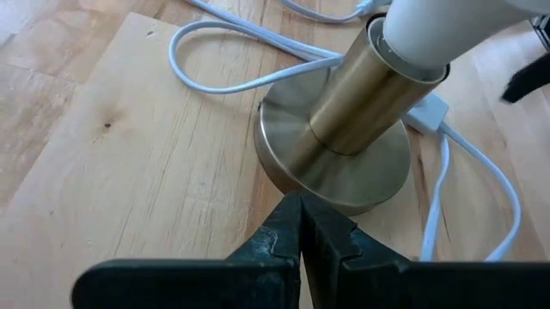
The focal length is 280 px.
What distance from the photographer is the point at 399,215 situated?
0.172 meters

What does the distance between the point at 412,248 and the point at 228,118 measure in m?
0.134

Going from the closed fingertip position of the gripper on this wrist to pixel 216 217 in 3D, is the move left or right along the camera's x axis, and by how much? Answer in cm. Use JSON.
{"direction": "left", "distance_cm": 4.0}

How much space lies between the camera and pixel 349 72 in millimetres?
124

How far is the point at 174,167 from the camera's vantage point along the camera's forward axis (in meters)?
0.144

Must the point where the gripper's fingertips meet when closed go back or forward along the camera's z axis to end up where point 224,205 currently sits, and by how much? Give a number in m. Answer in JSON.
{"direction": "forward", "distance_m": 0.033}

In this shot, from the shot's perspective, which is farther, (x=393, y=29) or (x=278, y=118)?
(x=278, y=118)

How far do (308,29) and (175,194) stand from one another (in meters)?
0.178

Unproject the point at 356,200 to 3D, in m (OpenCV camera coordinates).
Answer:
(0.043, 0.023, 0.150)

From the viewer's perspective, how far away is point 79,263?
11.4cm

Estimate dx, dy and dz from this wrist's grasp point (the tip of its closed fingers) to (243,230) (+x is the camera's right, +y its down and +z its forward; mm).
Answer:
(-27, 18, 30)

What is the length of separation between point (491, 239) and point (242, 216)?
0.168m

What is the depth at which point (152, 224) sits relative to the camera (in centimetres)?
12.9

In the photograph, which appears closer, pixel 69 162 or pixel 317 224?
pixel 317 224

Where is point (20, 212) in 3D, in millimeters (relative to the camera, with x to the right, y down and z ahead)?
(-108, 23, 116)

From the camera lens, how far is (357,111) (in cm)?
13.0

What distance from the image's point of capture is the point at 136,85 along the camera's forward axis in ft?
0.529

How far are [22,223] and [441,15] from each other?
0.176 meters

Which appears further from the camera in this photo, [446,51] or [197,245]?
[197,245]

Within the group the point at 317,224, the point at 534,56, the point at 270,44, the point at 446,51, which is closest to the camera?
the point at 317,224

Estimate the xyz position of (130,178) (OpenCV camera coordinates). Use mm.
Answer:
(-72, 11, 135)

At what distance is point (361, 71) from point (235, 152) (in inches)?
3.14

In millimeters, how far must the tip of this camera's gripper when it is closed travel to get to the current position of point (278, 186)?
47

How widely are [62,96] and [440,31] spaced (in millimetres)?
176

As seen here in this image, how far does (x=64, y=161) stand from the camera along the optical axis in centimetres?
13.0

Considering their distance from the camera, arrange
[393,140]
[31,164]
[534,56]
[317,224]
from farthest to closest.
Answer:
[534,56] > [393,140] > [31,164] > [317,224]

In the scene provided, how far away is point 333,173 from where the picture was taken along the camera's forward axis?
0.496 ft
